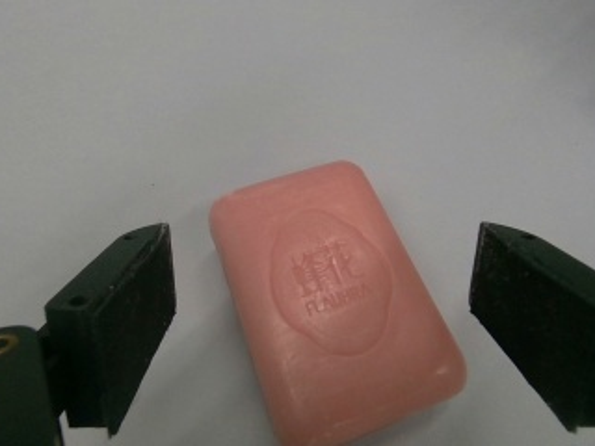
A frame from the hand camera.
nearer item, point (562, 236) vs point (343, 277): point (343, 277)
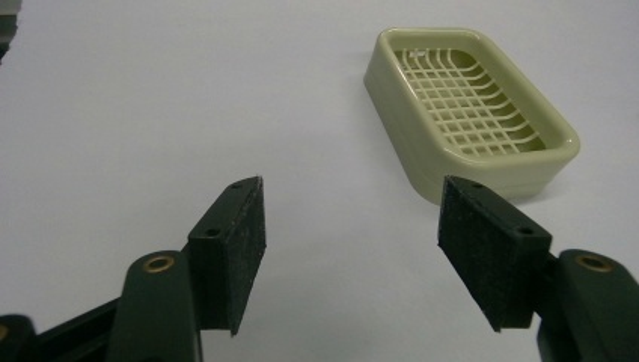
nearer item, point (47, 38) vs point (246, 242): point (246, 242)
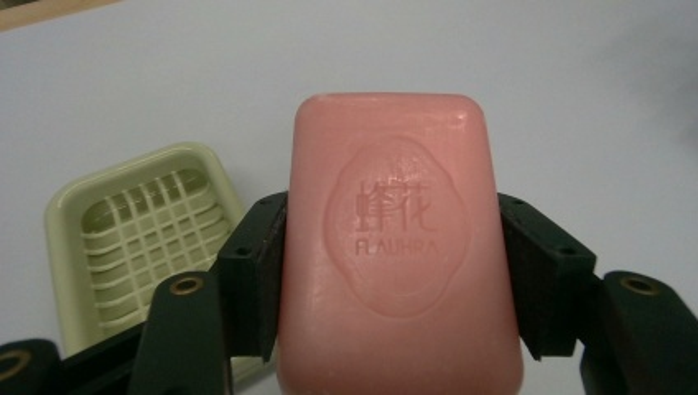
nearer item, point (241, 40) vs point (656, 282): point (656, 282)
